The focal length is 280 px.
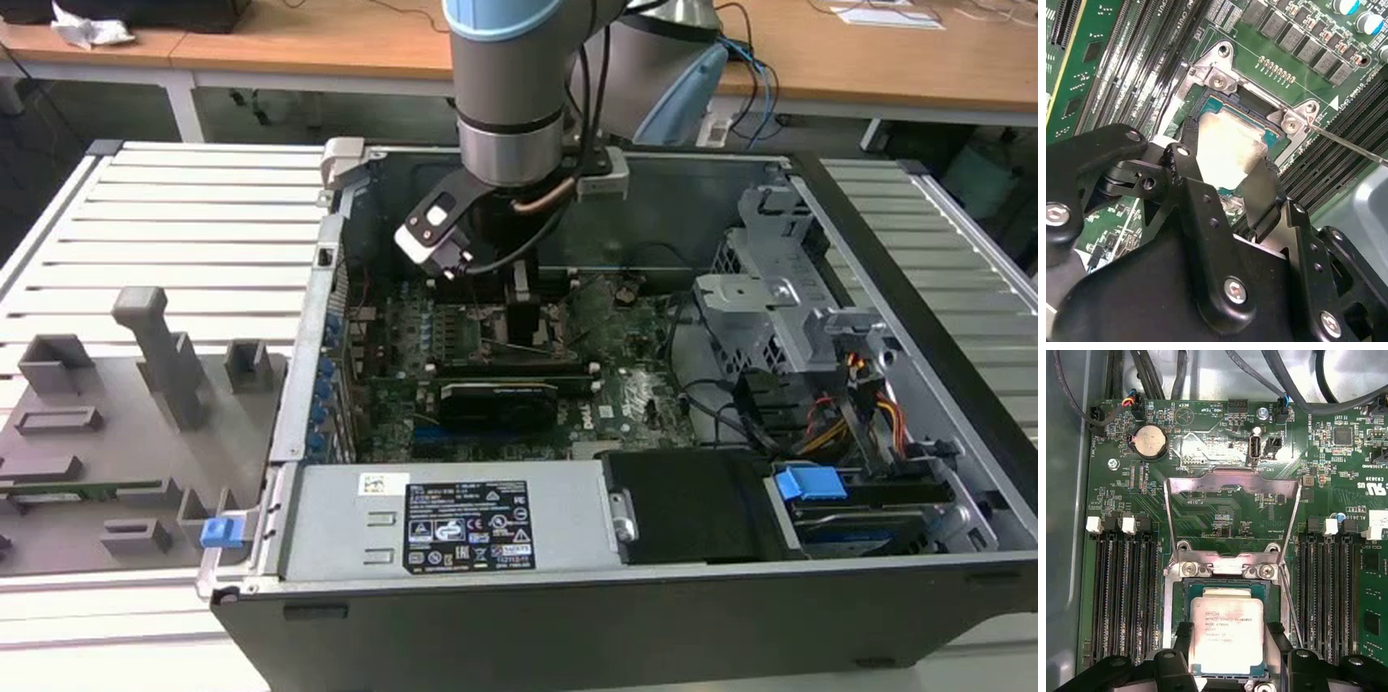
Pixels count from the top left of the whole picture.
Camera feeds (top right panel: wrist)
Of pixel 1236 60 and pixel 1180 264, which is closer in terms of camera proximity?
pixel 1180 264

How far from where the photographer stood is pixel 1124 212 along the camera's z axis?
200 millimetres

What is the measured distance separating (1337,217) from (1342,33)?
0.370 feet

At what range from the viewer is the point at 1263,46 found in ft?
0.44

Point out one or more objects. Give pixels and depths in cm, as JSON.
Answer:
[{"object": "cpu", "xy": [1225, 145], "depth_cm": 14.8}]

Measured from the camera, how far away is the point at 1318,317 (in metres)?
0.07

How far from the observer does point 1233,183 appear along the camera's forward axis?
162 mm

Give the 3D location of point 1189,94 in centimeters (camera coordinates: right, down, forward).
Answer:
(-1.4, -4.0, 14.7)

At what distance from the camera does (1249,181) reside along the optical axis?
0.16m

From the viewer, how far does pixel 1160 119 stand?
0.509 ft

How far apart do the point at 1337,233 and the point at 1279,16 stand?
0.10 meters

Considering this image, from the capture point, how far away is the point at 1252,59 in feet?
0.45

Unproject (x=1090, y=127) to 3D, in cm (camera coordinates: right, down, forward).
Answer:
(-7.1, -2.5, 15.6)

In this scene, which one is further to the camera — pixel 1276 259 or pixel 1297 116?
pixel 1297 116

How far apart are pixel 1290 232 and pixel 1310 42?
0.287 ft

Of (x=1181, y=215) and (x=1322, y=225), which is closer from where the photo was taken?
(x=1181, y=215)

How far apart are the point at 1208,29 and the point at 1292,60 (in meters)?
0.04

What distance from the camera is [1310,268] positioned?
0.275ft
